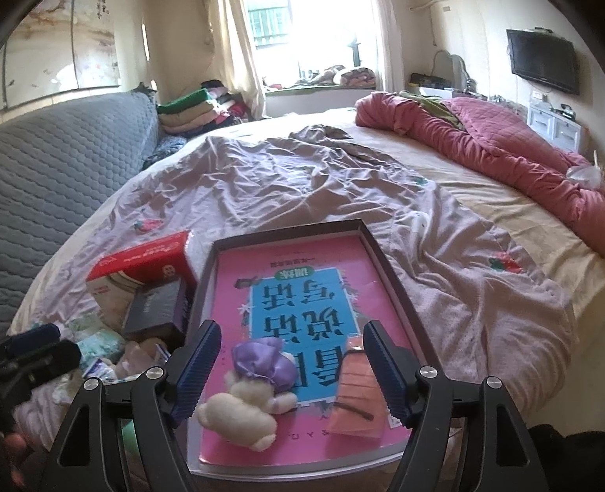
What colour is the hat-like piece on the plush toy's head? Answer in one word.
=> Purple
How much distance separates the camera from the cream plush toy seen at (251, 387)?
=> Roughly 16 centimeters
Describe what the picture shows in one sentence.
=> A gripper reaches over a bed in a bright bedroom, where a tray holds a small plush toy and other items, with boxes beside it and bedding and folded clothes further back.
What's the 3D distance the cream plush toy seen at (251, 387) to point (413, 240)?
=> Roughly 29 centimeters
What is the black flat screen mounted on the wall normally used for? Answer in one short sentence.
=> It is normally used for watching programmes and films.
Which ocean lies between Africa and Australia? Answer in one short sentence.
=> The Indian Ocean lies between Africa and Australia.
